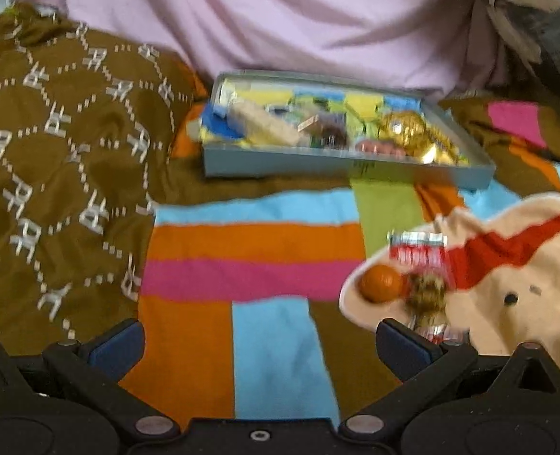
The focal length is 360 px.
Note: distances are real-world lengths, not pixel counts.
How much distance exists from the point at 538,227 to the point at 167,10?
1.906 ft

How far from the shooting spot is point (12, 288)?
19.5 cm

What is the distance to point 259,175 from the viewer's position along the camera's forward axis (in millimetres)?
368

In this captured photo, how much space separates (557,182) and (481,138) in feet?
0.409

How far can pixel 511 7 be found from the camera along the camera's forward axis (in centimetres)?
40.6

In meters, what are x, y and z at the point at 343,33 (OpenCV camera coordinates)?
(0.108, -0.321, 0.530)

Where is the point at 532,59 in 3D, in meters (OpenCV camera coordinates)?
(0.435, -0.287, 0.449)

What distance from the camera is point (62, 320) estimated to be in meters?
0.195

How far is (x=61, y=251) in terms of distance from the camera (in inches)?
9.36

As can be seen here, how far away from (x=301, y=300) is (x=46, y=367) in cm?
22.3

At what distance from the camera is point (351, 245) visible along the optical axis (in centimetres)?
32.9

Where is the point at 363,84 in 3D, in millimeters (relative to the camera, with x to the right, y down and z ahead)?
(138, -234, 549)

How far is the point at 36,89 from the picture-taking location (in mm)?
298

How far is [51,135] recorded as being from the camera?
11.77 inches

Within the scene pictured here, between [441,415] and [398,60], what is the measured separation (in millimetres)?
626

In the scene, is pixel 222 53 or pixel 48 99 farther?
pixel 222 53

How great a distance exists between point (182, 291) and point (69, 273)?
0.291ft

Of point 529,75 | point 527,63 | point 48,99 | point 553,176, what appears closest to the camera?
point 48,99

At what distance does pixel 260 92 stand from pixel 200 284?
36.4cm

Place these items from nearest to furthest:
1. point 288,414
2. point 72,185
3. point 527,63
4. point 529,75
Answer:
point 288,414, point 72,185, point 527,63, point 529,75

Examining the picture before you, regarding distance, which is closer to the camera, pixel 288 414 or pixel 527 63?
pixel 288 414

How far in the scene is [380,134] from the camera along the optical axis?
47.4 centimetres
